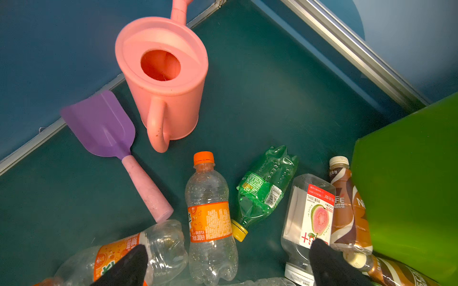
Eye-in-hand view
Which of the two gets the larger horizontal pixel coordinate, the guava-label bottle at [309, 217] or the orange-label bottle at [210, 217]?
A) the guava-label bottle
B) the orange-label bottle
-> A) the guava-label bottle
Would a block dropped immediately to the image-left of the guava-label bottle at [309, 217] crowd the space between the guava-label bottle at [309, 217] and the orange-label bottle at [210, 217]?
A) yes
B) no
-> A) yes
